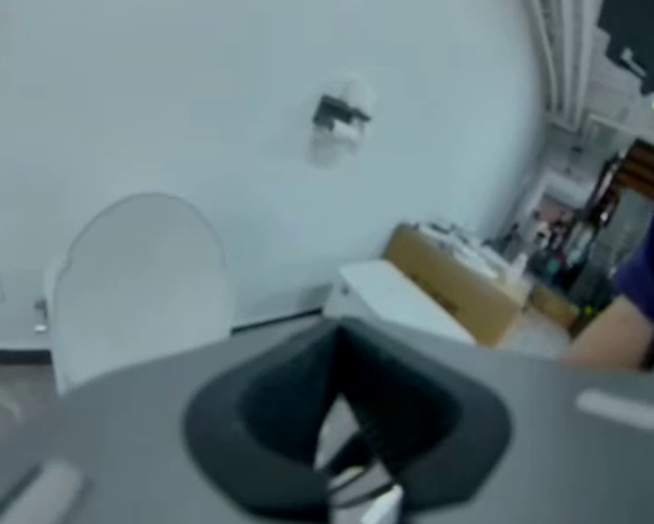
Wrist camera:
From the viewpoint of this photo, the spot at pixel 257,34 is 0.506 metres away.
From the lens, the spot at pixel 445,248 is about 1.448 metres away.
Between the spot at pixel 350,277 and the spot at pixel 540,198, the more distant from the lens is the spot at pixel 540,198.
Looking through the camera, the spot at pixel 325,110 is about 0.748 metres away.
